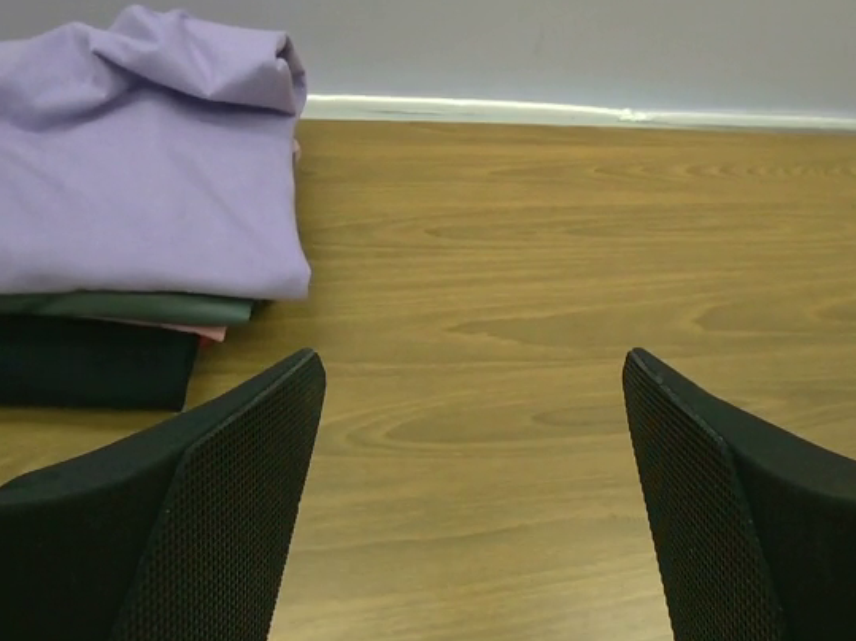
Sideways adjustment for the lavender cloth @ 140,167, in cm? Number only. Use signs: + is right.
-20.0
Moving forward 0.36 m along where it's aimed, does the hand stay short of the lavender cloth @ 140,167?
no
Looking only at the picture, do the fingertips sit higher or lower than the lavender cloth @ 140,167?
lower
